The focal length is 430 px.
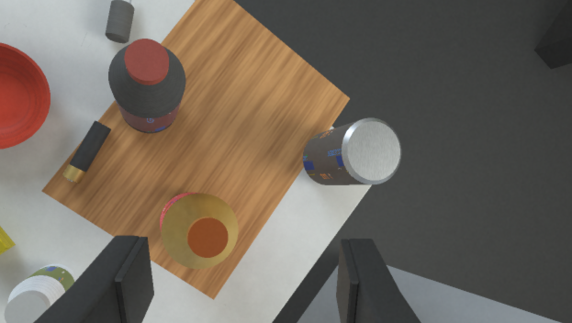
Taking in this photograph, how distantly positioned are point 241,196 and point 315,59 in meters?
0.896

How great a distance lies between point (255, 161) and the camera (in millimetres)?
512

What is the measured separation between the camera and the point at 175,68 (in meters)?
0.352

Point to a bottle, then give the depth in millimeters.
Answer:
[201,232], 320 millimeters

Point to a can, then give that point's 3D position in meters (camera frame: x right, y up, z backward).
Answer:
[353,154], at (0.065, 0.006, -0.415)

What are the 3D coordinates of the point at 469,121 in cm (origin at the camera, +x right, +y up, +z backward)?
(62.4, 13.5, -147.1)

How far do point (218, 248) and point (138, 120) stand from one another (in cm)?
15.1

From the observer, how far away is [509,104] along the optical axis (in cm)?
152.5

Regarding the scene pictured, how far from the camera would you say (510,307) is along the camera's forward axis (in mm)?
703

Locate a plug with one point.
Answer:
(119,19)

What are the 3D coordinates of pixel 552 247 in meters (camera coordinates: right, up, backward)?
(0.967, -0.312, -1.548)

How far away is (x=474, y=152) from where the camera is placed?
1470mm

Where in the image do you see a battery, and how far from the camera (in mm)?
[86, 152], 442 mm

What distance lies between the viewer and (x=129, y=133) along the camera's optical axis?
47.2 cm

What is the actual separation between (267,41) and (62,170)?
0.884 feet

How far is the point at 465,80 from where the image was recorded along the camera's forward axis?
1.475 meters

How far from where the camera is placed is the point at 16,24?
448mm

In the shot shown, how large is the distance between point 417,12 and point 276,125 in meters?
1.105
